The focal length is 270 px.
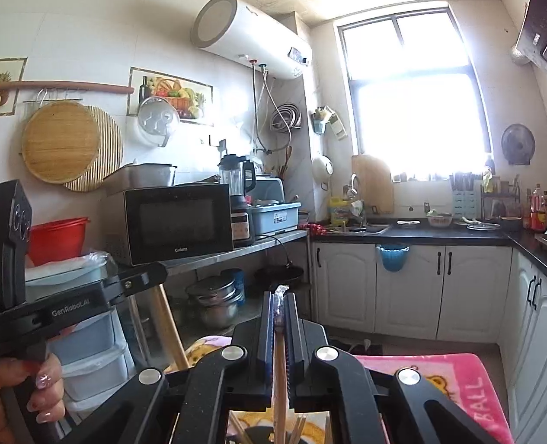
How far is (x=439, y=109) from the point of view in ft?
5.405

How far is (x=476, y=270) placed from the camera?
109.0cm

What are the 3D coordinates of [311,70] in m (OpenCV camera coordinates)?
(0.324, -1.317, 2.009)

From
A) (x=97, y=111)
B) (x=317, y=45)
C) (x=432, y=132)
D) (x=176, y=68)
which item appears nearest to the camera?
(x=97, y=111)

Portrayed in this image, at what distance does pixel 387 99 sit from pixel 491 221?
1.268m

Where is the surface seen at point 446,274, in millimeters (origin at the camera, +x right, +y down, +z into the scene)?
(940, 273, 1196)

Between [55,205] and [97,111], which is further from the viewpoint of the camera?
[97,111]

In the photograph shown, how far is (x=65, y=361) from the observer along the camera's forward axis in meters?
0.576

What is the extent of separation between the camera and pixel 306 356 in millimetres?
78

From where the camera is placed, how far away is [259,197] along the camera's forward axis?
169.9 centimetres

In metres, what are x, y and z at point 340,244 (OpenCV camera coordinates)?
(0.410, 0.136, 1.576)

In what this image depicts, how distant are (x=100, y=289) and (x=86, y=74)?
52.05 inches

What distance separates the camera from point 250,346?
8.5 centimetres

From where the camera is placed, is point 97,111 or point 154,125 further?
point 154,125

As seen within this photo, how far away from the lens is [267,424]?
395 millimetres

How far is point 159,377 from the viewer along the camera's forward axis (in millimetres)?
63

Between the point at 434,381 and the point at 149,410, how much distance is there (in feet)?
2.049

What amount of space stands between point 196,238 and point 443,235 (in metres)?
1.255

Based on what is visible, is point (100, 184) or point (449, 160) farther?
point (449, 160)

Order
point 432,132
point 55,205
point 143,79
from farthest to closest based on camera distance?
point 432,132 → point 143,79 → point 55,205

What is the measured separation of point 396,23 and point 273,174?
186.7 centimetres

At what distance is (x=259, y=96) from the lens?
173.3 centimetres

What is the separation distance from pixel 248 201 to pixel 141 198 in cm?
66.0
